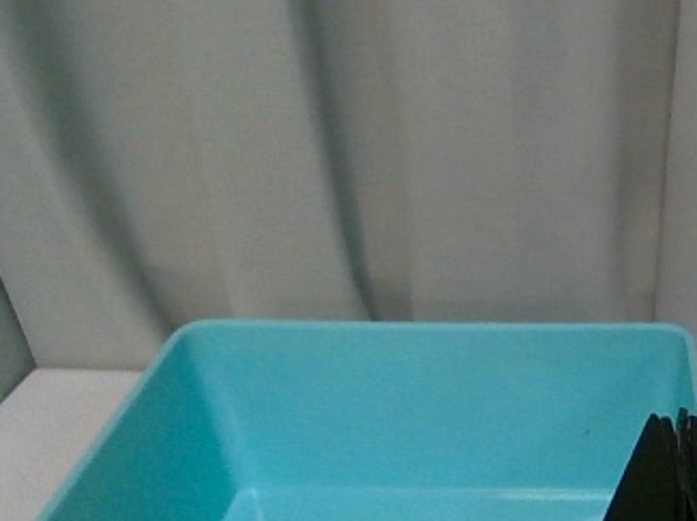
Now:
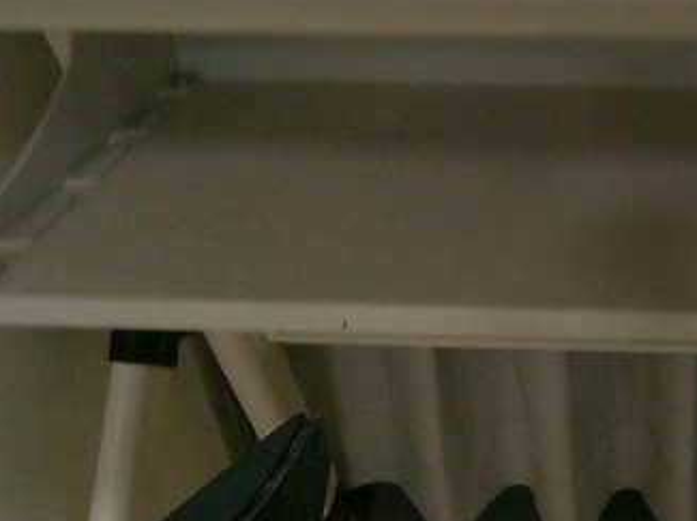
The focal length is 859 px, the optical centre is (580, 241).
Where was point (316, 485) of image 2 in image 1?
on the gripper
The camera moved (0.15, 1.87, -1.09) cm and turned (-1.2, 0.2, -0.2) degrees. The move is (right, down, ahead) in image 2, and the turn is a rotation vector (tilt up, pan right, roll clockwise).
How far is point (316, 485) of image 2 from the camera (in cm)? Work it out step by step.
Same point in image 1: it moves with the camera, so can't triangulate
Estimated depth ≈ 9.7 cm
